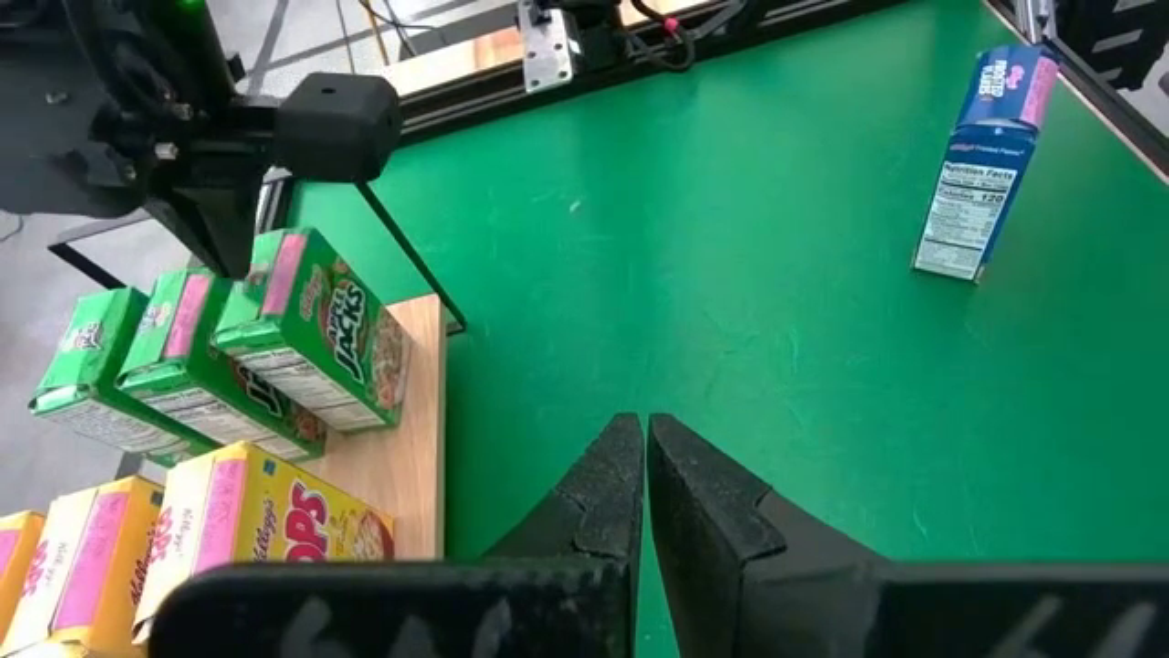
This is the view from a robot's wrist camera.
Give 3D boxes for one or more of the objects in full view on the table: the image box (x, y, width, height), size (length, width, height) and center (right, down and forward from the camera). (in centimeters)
blue cereal box: [913, 46, 145, 235]; [7.2, 4.0, 12.7]; [24.3, -9.3, 36.4] cm

